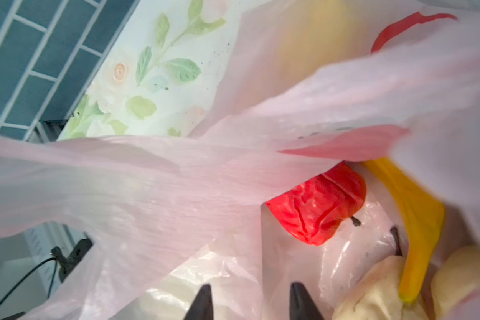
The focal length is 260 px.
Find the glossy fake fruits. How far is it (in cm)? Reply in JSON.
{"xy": [317, 204], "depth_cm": 16.8}
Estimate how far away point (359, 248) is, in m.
0.207
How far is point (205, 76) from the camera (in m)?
0.291
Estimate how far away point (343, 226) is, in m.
0.212
